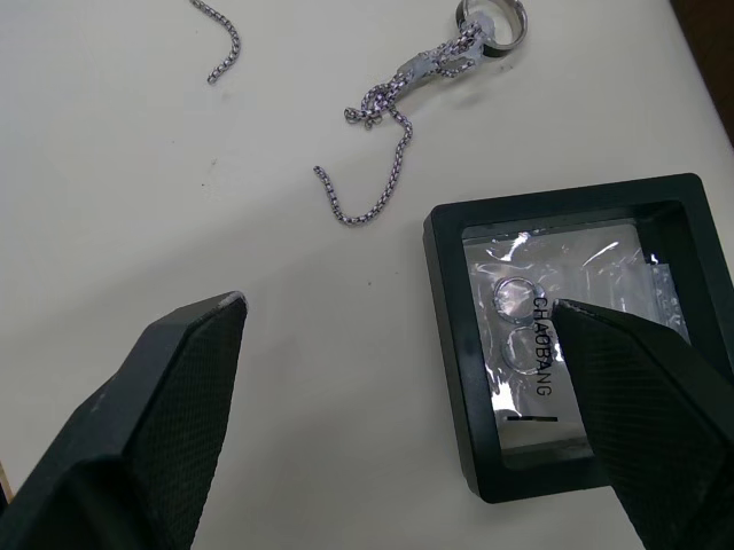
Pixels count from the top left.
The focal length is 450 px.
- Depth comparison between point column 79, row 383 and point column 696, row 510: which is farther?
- point column 79, row 383
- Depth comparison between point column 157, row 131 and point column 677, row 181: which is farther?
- point column 157, row 131
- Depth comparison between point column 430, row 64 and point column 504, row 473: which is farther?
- point column 430, row 64
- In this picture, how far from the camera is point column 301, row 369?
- 116 mm
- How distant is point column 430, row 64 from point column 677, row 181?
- 72 mm
